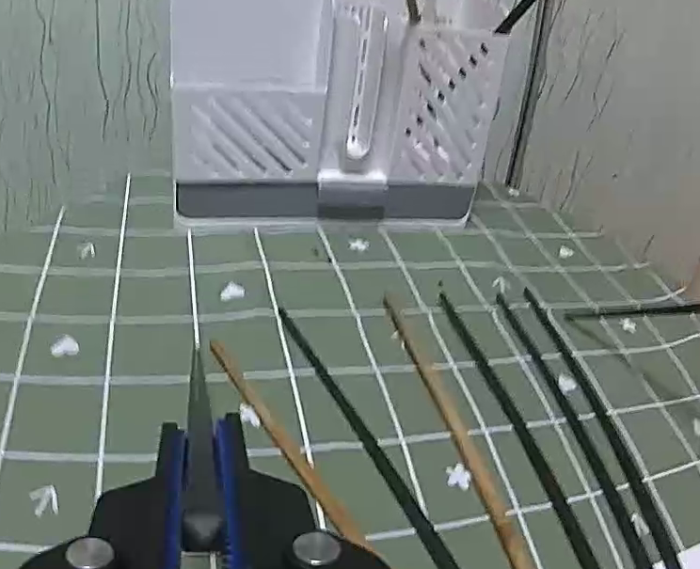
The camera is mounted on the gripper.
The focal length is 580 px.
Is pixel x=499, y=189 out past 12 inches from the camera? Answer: yes
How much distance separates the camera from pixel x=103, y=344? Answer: 11.6 inches or so.
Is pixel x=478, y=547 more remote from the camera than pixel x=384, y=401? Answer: no
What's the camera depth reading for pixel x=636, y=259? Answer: Pixel x=636, y=259 sits about 19.5 inches away.
